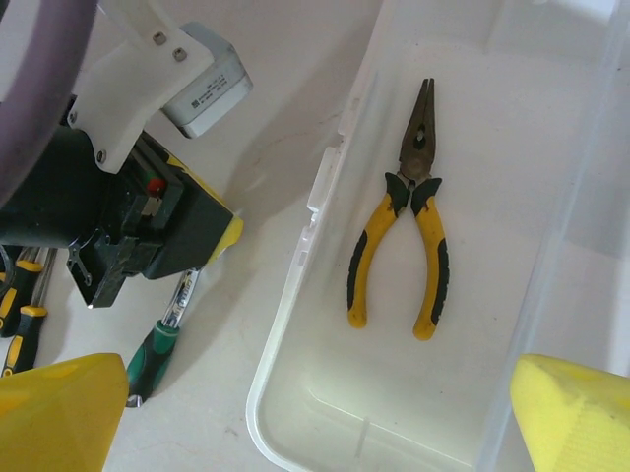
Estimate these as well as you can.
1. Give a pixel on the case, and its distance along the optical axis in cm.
(296, 285), 18.4 centimetres
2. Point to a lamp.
no lamp in view
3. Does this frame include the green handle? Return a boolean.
true
